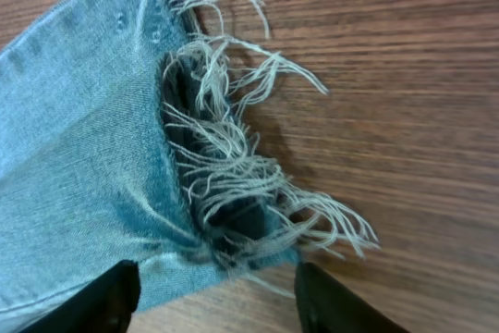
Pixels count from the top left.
<question>How far should I advance the hand so its fingertips are level with the denim seen at x=56, y=202?
(1) 22 cm
(2) 5 cm
(3) 13 cm
(4) 8 cm</question>
<answer>(2) 5 cm</answer>
<question>Check whether the denim seen at x=56, y=202 lies right of the TCP.
(1) No
(2) Yes</question>
<answer>(1) No</answer>
